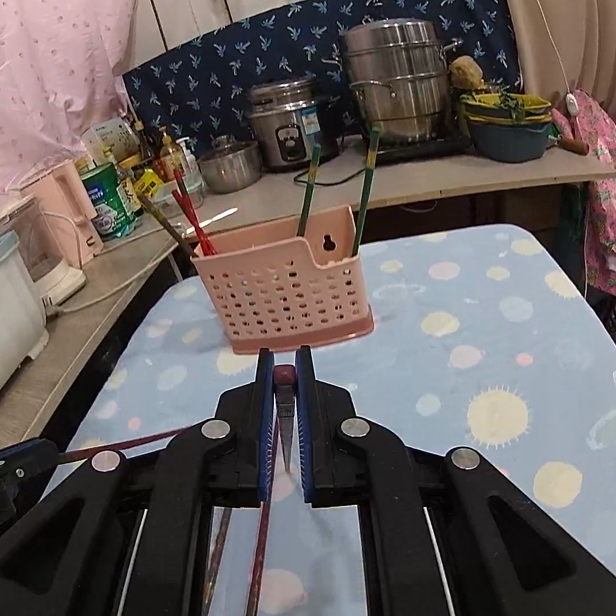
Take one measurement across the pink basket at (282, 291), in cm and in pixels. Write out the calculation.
Real span ≈ 18.0 cm
Opposite edges: (212, 300), (362, 269)
Apparent span = √((362 - 212)² + (300 - 269)²) = 153 px
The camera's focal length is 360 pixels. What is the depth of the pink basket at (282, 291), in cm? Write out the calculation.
Distance from the camera = focal length × real span / apparent span = 360 × 18.0 / 153 = 42.4 cm
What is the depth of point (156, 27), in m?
1.112
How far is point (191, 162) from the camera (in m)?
1.211
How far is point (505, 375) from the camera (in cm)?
30.1
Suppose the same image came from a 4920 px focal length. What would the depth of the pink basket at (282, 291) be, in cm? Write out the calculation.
Distance from the camera = focal length × real span / apparent span = 4920 × 18.0 / 153 = 578.8 cm
